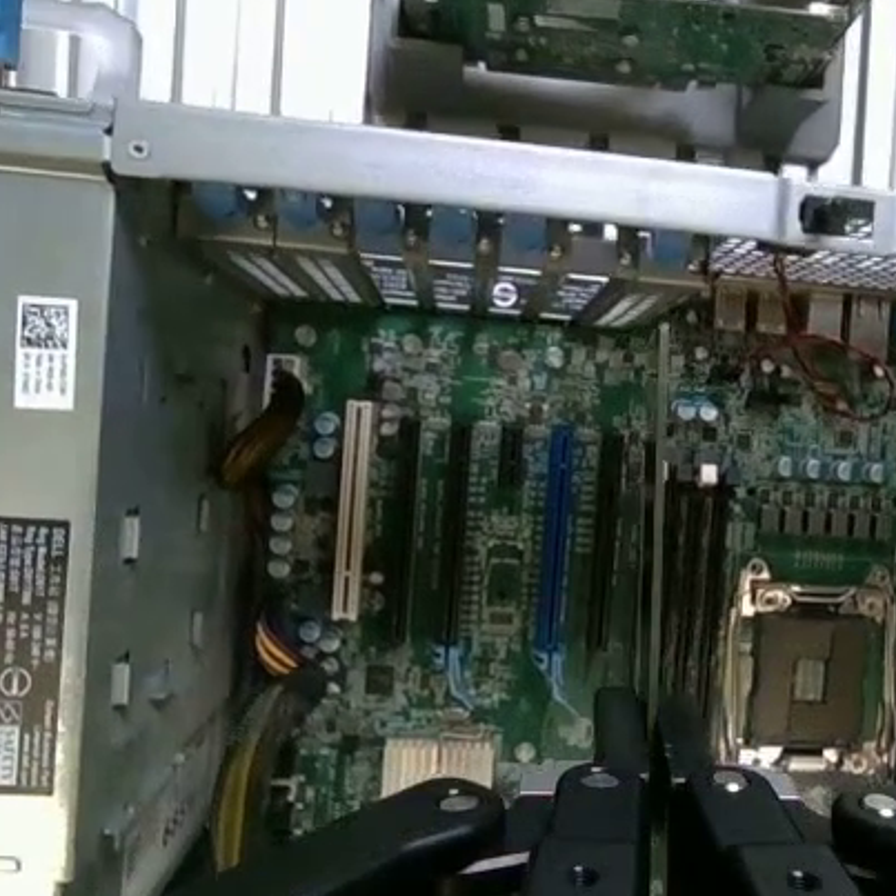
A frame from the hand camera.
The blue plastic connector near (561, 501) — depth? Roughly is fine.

Approx. 360 mm

